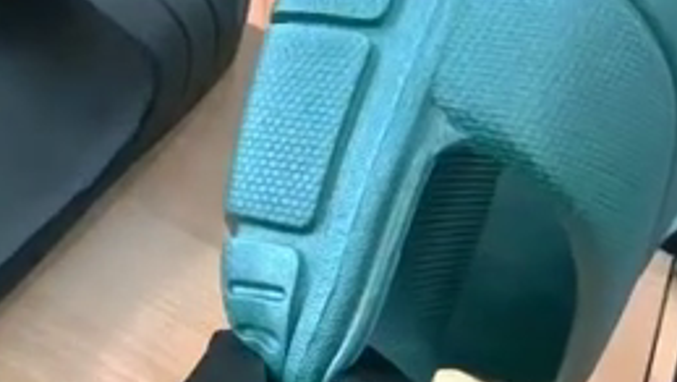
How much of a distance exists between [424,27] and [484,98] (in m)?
0.011

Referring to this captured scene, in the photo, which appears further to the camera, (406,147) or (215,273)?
(215,273)

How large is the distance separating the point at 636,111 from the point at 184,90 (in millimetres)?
220

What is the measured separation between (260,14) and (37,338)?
35.6 cm

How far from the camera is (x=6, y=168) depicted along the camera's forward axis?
0.873 feet

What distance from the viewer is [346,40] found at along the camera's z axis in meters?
0.105

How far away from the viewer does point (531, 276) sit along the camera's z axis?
0.456ft

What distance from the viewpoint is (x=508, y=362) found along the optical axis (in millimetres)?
142

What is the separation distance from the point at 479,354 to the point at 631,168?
0.144 feet

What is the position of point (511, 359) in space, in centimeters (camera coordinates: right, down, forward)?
(2.8, 2.8, 14.2)

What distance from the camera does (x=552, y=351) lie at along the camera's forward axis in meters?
0.140

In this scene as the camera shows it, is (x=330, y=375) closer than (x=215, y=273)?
Yes

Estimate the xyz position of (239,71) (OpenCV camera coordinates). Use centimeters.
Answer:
(-4.3, -5.0, 35.8)

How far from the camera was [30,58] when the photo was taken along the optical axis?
0.289 metres

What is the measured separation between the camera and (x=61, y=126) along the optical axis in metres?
0.278

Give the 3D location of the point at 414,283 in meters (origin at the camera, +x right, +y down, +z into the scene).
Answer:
(0.011, 0.014, 0.125)

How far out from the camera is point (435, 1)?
0.104 m

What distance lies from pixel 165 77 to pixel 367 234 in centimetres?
20.8

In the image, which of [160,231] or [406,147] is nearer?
[406,147]

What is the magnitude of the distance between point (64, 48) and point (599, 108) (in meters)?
0.229

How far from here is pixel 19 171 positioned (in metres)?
0.267
